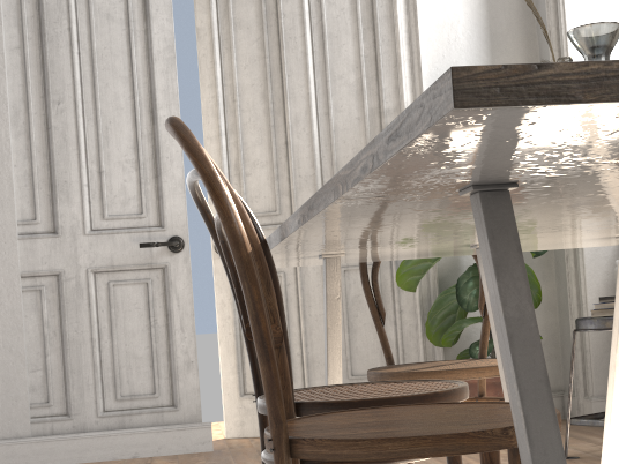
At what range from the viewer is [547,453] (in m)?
1.05

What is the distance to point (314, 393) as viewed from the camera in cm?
219

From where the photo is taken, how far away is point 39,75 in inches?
192

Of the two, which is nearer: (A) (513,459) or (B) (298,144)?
(A) (513,459)

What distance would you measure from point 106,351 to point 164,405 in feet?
1.22

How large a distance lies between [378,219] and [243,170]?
3.77m

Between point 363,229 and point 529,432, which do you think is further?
point 363,229

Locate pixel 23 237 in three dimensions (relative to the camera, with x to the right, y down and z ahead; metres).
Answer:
(-1.33, 0.03, 4.78)

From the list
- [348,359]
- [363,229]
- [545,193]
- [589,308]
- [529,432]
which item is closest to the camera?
[529,432]

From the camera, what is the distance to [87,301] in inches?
189

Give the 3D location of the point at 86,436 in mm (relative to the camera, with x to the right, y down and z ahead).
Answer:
(-1032, 947, 4690)

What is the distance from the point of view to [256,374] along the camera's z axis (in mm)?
2185

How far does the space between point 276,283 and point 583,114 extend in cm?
116

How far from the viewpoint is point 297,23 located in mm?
5232

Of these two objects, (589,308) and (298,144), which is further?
(298,144)

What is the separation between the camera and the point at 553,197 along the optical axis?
1398 millimetres

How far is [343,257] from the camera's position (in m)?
2.60

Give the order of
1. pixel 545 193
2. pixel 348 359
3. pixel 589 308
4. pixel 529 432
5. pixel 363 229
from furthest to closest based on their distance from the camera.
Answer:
pixel 348 359 > pixel 589 308 > pixel 363 229 > pixel 545 193 > pixel 529 432

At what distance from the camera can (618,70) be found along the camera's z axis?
0.73m

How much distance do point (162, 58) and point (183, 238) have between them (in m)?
0.86

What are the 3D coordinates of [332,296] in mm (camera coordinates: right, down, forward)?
(53, 153, 2425)

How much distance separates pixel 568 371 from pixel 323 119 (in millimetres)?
1739

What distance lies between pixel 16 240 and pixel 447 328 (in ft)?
6.73
